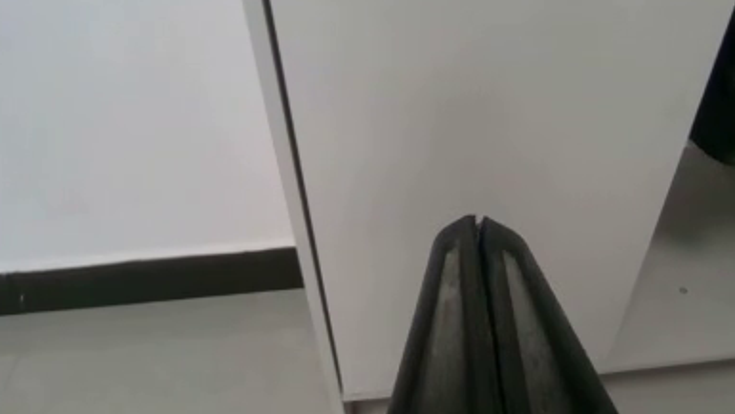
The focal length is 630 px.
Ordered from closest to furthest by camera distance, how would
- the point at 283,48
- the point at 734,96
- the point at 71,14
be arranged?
1. the point at 283,48
2. the point at 734,96
3. the point at 71,14

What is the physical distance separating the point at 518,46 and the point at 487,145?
51 millimetres

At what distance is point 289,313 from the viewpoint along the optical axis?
62.3cm

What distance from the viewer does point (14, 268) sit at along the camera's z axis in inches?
24.08

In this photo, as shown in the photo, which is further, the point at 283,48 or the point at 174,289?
the point at 174,289

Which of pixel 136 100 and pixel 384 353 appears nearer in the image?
pixel 384 353

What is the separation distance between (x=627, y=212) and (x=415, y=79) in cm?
15.1

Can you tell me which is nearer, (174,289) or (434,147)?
(434,147)

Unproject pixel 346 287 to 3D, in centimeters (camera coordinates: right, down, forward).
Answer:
(-1.1, 4.6, 35.5)

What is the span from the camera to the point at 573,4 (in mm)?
257

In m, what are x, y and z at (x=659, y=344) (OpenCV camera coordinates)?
(0.227, 0.106, 0.459)

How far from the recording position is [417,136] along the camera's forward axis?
0.963ft

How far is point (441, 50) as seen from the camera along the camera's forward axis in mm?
267

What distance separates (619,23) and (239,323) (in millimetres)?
464

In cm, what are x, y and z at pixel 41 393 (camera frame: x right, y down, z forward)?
(-29.7, 17.2, 58.7)

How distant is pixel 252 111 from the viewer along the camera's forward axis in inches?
20.74

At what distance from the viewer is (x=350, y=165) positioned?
0.301m

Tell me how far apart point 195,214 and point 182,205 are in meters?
0.014

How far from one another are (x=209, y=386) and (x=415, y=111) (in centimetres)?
39.6

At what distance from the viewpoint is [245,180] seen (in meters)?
0.567

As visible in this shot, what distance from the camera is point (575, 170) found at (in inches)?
12.39

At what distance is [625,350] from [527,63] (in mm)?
281

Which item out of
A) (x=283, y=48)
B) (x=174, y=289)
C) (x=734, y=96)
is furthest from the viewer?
(x=174, y=289)
